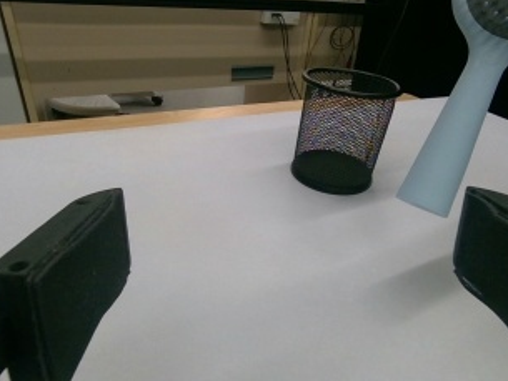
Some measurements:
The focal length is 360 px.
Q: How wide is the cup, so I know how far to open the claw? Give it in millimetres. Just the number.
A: 75
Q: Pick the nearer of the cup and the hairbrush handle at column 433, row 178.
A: hairbrush handle
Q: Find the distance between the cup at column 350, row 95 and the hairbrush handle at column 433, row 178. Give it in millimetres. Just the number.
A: 118
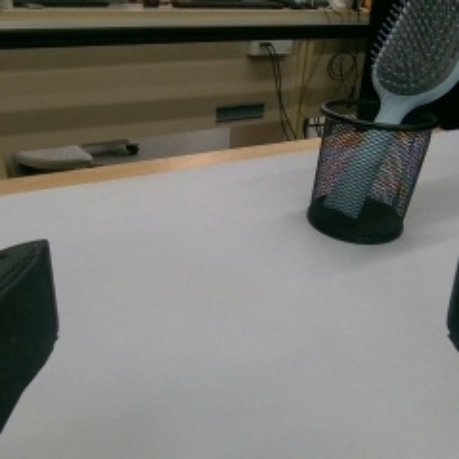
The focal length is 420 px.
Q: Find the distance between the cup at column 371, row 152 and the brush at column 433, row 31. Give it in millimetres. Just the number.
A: 93
